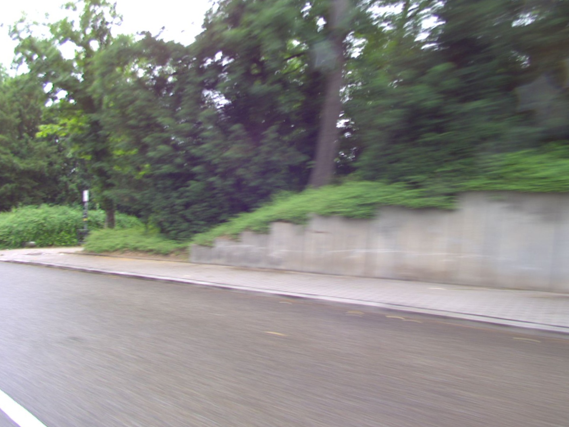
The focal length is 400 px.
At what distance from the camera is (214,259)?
1114 centimetres

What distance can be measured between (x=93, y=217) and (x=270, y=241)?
18.4 meters

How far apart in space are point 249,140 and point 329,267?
15.9 feet

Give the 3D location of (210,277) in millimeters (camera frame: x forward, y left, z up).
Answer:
(9057, 1680, -1415)

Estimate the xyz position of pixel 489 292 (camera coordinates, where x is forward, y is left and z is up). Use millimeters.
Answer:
(6861, -3398, -1267)

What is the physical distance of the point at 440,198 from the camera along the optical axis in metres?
7.37

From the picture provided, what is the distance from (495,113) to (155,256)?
1035 centimetres

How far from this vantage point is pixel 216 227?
1238 cm

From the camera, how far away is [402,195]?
8057 mm

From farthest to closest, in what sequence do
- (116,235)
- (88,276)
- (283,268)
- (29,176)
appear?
(29,176) > (116,235) > (88,276) > (283,268)

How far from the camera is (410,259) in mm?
7944

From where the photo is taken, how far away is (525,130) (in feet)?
22.9

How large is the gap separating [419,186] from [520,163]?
1720 millimetres

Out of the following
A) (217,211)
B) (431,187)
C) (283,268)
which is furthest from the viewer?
(217,211)

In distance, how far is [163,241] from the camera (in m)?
13.6

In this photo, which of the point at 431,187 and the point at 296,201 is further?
the point at 296,201

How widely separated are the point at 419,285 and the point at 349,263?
5.08 ft

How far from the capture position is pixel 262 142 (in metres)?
12.5

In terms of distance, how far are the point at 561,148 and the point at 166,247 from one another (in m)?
10.6

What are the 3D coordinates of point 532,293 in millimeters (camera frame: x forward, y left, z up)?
(6555, -3891, -1230)

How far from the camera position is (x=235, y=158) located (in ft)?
35.7

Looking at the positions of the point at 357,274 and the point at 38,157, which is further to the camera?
the point at 38,157

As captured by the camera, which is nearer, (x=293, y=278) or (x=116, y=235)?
(x=293, y=278)
